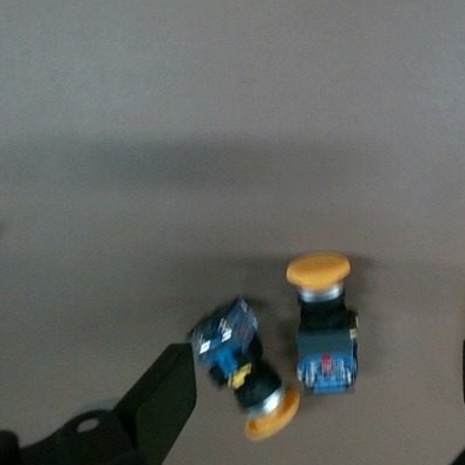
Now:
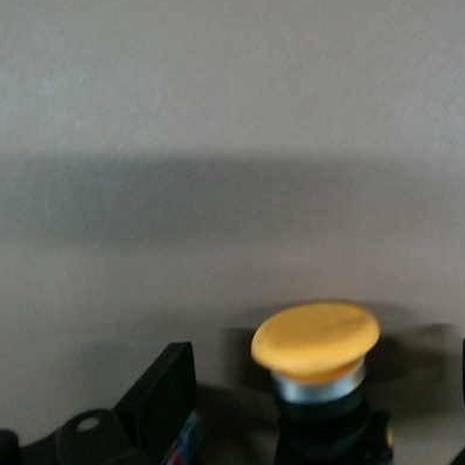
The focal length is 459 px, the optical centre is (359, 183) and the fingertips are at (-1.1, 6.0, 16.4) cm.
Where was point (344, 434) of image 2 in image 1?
[333, 317]
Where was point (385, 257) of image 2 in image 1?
[349, 216]
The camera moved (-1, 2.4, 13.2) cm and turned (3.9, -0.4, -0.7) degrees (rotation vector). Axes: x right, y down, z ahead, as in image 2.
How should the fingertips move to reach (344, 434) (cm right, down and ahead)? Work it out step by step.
Match in image 1: (333, 317)
Lens distortion: small
With the camera's turn undone = (333, 317) rotated by (-3.9, 0.4, 0.7) degrees = (334, 351)
Shift in y = 351 - 434 = -83 px
Pixels from centre = 351 - 183 = 168 px
Depth = (focal length * move down - pixels from centre * move ahead) / shift = (459 * 2.4 - 168 * 13.2) / (-83) = (1101.6 - 2217.6) / (-83) = -1116 / (-83) = 13.4 cm
Right of the camera = (x - centre x) * depth / focal length = (344 - 359) * 13.4 / 459 = -0.4 cm
Down from the camera = (y - centre y) * depth / focal length = (434 - 183) * 13.4 / 459 = 7.3 cm
Offset = (right, down, depth) - fingertips = (-0.4, 7.3, 13.4) - (-1.1, 6.0, 16.4) = (0.7, 1.3, -3.0) cm
Between the fingers? maybe
